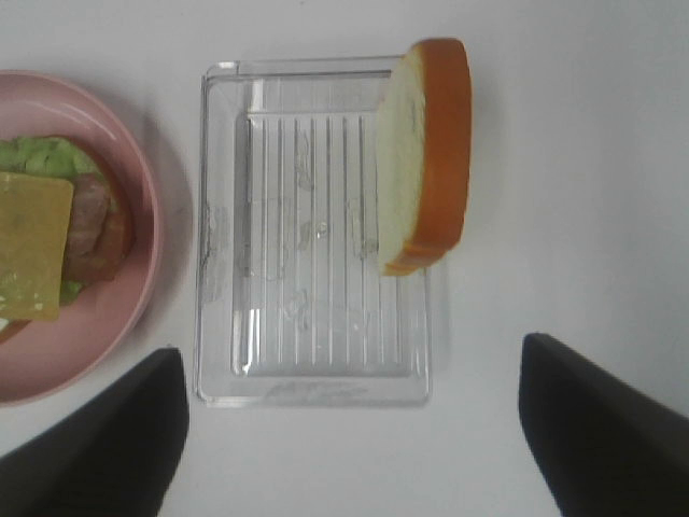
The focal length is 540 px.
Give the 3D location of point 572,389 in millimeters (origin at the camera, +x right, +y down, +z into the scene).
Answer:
(40, 26, 96)

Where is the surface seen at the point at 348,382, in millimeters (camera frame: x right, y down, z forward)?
(2, 90, 338)

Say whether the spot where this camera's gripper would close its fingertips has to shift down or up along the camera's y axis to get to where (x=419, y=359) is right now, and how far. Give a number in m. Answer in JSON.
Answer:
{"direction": "down", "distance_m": 0.043}

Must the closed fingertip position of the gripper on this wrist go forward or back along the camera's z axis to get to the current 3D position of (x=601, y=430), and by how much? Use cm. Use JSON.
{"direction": "back", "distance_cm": 3.3}

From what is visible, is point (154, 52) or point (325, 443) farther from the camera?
point (154, 52)

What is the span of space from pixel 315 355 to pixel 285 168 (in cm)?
12.3

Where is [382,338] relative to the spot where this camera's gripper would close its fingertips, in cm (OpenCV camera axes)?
(2.4, 3.1, 21.9)

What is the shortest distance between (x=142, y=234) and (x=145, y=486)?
26.8 centimetres

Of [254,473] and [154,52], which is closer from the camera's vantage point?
[254,473]

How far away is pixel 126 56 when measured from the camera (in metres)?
0.37

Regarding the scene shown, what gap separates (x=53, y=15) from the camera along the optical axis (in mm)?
372

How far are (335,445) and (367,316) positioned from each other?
82mm

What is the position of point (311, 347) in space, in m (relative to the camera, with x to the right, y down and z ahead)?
(-0.021, 0.068, 0.342)

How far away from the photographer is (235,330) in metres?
0.35

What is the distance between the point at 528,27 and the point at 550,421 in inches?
12.14

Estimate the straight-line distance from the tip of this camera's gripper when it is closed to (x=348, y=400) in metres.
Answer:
0.23

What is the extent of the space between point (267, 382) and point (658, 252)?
0.834 ft

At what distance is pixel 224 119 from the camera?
34.7 cm

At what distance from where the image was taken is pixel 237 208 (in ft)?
1.15

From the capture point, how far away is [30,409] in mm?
349

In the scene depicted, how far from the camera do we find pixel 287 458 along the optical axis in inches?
13.23

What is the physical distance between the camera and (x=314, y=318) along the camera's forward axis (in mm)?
343

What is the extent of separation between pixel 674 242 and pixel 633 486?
0.30 metres

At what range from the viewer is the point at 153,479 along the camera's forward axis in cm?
10.2
